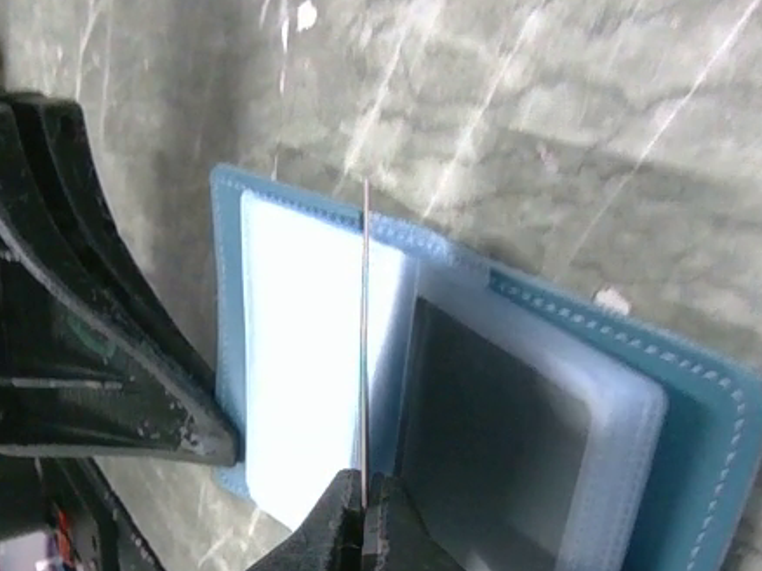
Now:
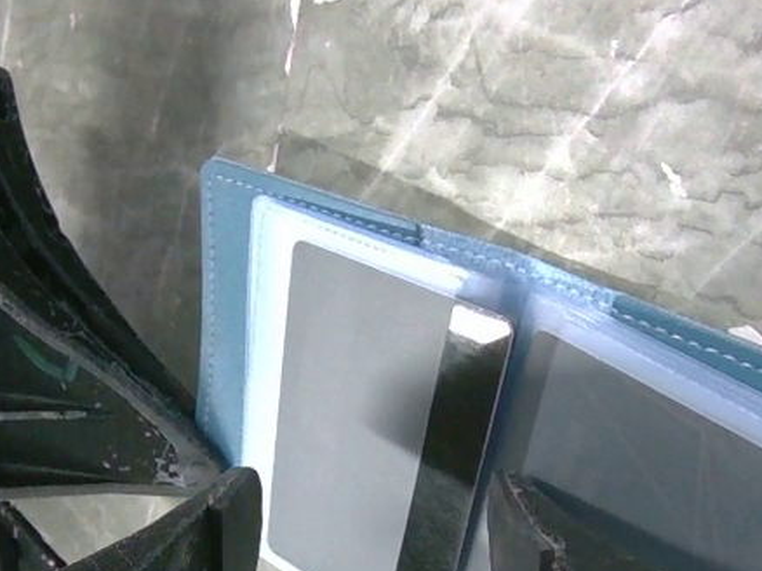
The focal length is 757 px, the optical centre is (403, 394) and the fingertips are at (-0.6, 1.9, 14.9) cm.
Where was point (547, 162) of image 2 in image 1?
[457, 151]
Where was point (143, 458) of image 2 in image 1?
[169, 427]
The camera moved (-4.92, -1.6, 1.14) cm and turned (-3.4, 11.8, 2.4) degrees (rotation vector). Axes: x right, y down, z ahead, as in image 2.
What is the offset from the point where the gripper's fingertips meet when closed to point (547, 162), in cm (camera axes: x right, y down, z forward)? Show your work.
In image 1: (457, 151)
Lens distortion: small
Without the rotation = (457, 151) rotated by (3.4, -11.8, -2.4) degrees = (288, 99)
Parallax in x = 288 - 547 = -259 px
Pixels from centre = 288 - 403 = -115 px
Depth = (focal length * move right - pixels from centre * move ahead) / parallax = (757 * (-4.92) - (-115) * 1.14) / (-259) = (-3724.44 - (-131.1)) / (-259) = -3593.34 / (-259) = 13.9 cm
Right of the camera = (x - centre x) * depth / focal length = (547 - 403) * 13.9 / 757 = 2.6 cm
Down from the camera = (y - centre y) * depth / focal length = (162 - 394) * 13.9 / 757 = -4.3 cm
From the fingertips = (right, down, depth) - fingertips = (2.6, -4.3, 13.9) - (-0.6, 1.9, 14.9) = (3.2, -6.2, -1.0) cm
Between the fingers? no
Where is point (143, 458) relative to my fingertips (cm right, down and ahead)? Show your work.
In image 1: (169, 427)
Lens distortion: small
Without the rotation = (169, 427) rotated by (3.4, -11.8, -2.4) degrees = (-15, 397)
Parallax in x = -15 - 143 = -158 px
Pixels from centre = -15 - 403 = -418 px
Depth = (focal length * move right - pixels from centre * move ahead) / parallax = (757 * (-4.92) - (-418) * 1.14) / (-158) = (-3724.44 - (-476.52)) / (-158) = -3247.92 / (-158) = 20.6 cm
Right of the camera = (x - centre x) * depth / focal length = (143 - 403) * 20.6 / 757 = -7.1 cm
Down from the camera = (y - centre y) * depth / focal length = (458 - 394) * 20.6 / 757 = 1.7 cm
From the fingertips = (right, down, depth) - fingertips = (-7.1, 1.7, 20.6) - (-0.6, 1.9, 14.9) = (-6.5, -0.2, 5.7) cm
Between the fingers? no
